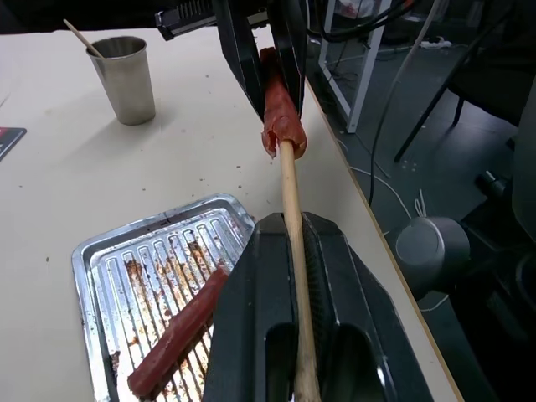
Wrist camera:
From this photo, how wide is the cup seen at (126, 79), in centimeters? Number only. 5.3
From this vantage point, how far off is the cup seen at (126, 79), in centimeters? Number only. 35.9
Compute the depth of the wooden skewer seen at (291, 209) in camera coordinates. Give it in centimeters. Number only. 9.3
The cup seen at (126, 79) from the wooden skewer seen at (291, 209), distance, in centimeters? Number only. 34.1
